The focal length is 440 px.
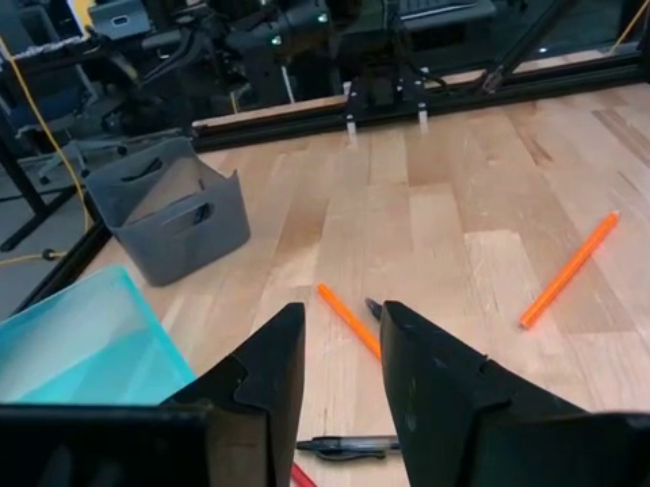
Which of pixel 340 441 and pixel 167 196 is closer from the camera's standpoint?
pixel 340 441

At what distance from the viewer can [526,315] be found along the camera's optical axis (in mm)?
324

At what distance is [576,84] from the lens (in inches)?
24.73

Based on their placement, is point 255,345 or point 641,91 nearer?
point 255,345

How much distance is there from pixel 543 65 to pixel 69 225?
290.1 centimetres

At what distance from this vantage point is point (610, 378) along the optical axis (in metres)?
0.278

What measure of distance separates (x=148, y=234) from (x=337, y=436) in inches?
10.04

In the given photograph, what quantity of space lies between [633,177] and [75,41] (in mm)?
2186

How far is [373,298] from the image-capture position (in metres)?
0.379

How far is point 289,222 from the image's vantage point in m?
0.508

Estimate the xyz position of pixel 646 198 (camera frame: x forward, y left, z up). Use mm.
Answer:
(415, -295, 42)

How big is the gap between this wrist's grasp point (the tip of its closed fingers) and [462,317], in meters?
0.256

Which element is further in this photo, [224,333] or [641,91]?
[641,91]

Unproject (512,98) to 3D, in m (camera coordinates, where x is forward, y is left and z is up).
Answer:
(0.642, -0.268, 0.209)

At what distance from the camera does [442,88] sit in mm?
682

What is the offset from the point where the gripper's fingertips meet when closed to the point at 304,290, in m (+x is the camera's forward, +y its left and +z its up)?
(0.296, 0.025, -0.023)

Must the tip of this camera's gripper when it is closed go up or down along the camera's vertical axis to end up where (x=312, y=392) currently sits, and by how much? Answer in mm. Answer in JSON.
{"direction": "down", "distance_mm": 87}

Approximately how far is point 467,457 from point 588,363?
276 mm

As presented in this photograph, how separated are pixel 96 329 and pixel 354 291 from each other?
23.5 cm

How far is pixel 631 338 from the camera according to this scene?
298 mm

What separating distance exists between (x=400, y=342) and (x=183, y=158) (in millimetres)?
544

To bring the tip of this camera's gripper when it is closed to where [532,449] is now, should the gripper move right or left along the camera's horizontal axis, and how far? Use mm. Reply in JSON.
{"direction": "right", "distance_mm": 18}

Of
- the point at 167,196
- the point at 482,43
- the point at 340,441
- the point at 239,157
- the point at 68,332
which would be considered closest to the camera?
the point at 340,441

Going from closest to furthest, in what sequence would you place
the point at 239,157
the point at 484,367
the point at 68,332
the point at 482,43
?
the point at 484,367
the point at 68,332
the point at 239,157
the point at 482,43

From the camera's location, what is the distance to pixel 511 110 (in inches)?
24.89

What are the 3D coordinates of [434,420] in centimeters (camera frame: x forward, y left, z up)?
(7.3, -1.8, -2.9)

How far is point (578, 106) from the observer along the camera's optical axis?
59.9cm
